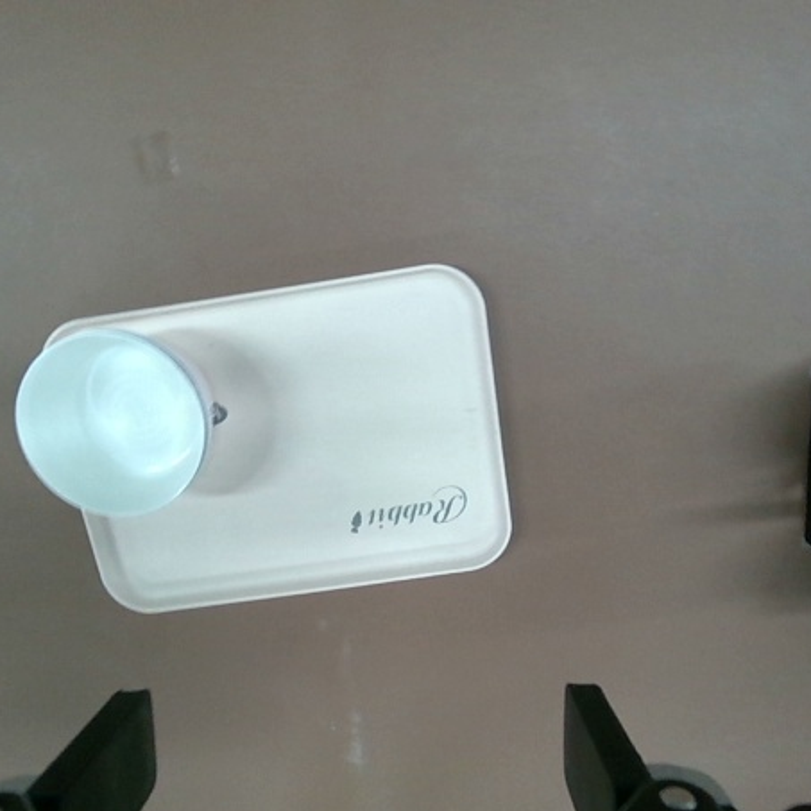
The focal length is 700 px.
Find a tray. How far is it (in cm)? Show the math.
Position in the image: (366, 430)
Endpoints: (261, 292), (308, 591)
Apparent size = √((308 − 261)² + (591 − 292)²) = 303 px
Real size ≈ 22.3 cm
Depth = focal length × real size ÷ apparent size = 700 × 22.3 ÷ 303 = 51.5 cm
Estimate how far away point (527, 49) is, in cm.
43.2
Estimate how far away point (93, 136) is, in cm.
44.8
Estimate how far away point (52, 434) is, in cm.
45.2
